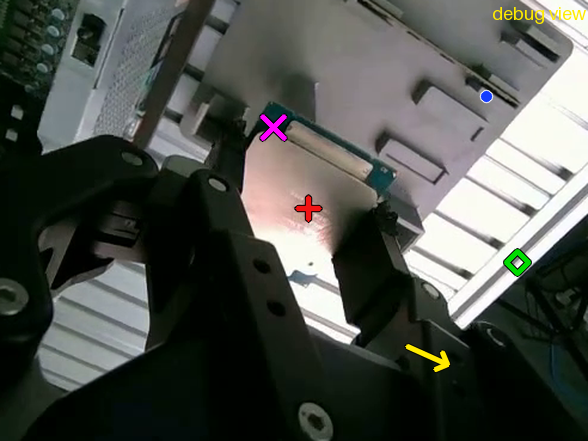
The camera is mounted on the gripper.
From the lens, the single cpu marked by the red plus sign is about 15cm away.
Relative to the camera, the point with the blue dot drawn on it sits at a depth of 34cm.
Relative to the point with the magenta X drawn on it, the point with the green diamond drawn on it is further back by 31cm.
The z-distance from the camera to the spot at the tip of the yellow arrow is 9cm.
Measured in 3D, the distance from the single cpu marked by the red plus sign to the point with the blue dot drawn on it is 24cm.
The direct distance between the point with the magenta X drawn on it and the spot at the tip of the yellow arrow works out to 8cm.
